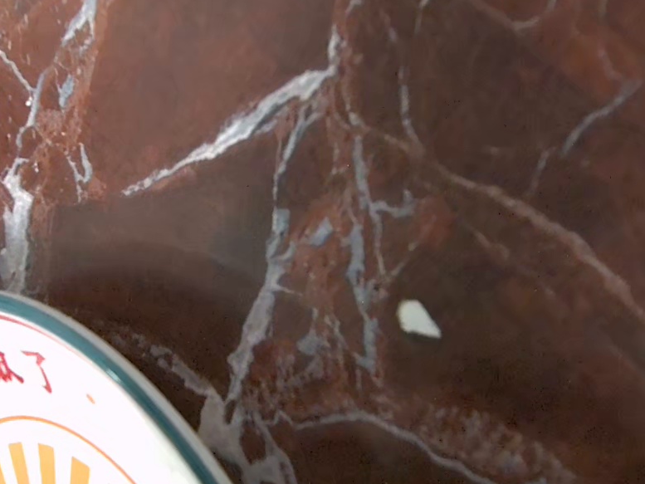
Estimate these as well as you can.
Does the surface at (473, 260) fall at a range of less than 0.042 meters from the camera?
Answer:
No
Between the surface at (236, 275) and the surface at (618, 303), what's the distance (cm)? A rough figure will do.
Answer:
Straight line: 7 centimeters.
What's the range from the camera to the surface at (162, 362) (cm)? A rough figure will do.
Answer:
13 centimeters.
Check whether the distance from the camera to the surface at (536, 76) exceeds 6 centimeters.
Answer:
Yes
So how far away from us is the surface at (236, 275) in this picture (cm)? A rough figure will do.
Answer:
Close to 12 centimeters.
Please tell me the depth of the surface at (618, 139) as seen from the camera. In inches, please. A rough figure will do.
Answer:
It's roughly 4 inches from the lens.
